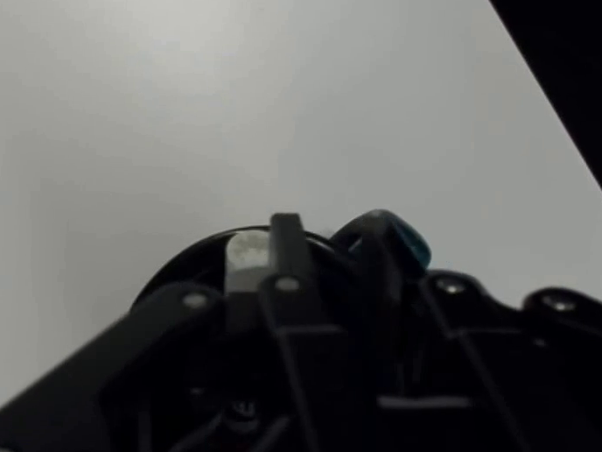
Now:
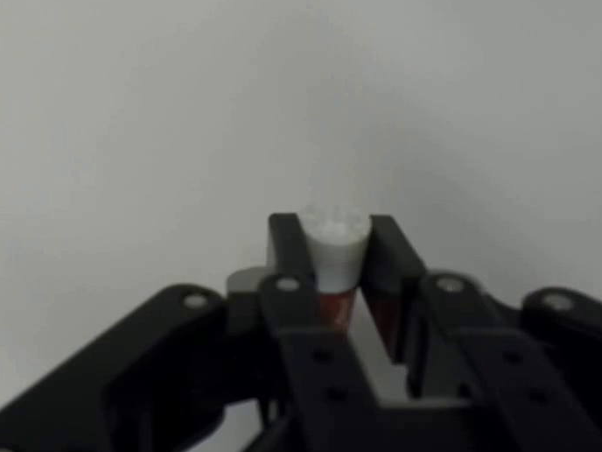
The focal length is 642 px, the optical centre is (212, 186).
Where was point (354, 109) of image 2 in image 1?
[38, 79]
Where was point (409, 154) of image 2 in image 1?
[66, 121]
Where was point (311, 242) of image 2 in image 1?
moved
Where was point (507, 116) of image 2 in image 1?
[142, 115]
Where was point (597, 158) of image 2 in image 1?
[195, 161]
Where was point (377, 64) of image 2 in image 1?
[63, 54]
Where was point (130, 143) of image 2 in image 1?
out of view
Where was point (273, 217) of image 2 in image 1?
on the gripper
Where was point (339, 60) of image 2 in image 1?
[37, 44]
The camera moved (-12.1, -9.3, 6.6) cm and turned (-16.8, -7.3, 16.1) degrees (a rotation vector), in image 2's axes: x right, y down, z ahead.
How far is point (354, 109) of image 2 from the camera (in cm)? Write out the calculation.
Match in image 1: (38, 79)
Lens distortion: small
With the camera's turn undone = (38, 79) rotated by (16.8, 7.3, -16.1) degrees = (61, -75)
Parallax in x = 61 − 354 = -293 px
Pixels from centre = 61 − 212 = -151 px
Depth = (focal length × move right − pixels from centre × move ahead) ÷ parallax = (642 × (-12.1) − (-151) × 6.6) ÷ (-293) = (-7768.2 − (-996.6)) ÷ (-293) = -6771.6 ÷ (-293) = 23.1 cm
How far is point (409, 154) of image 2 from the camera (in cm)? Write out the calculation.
Match in image 1: (66, 121)
Lens distortion: small
With the camera's turn undone = (66, 121) rotated by (16.8, 7.3, -16.1) degrees = (103, -40)
Parallax in x = 103 − 409 = -306 px
Pixels from centre = 103 − 212 = -109 px
Depth = (focal length × move right − pixels from centre × move ahead) ÷ parallax = (642 × (-12.1) − (-109) × 6.6) ÷ (-306) = (-7768.2 − (-719.4)) ÷ (-306) = -7048.8 ÷ (-306) = 23.0 cm
